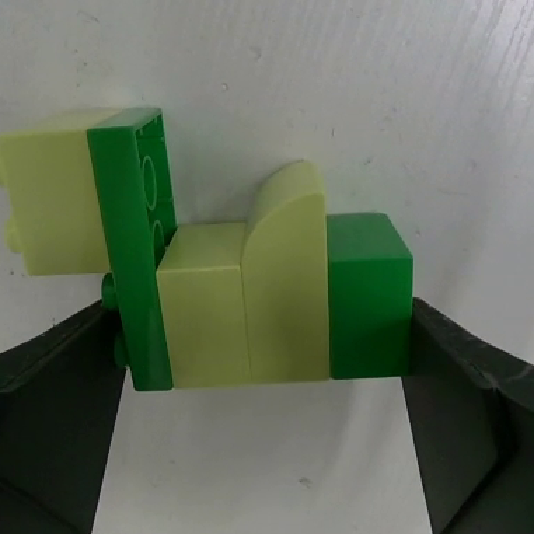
If the camera image were flipped horizontally, on which side of the pale yellow-green lego at (199, 272) would the green brick at (370, 261) appear, left or right?
left
If a person has spotted the pale yellow-green lego at (199, 272), is looking leftward in the picture the right advice for finding the green brick at (370, 261)?
no
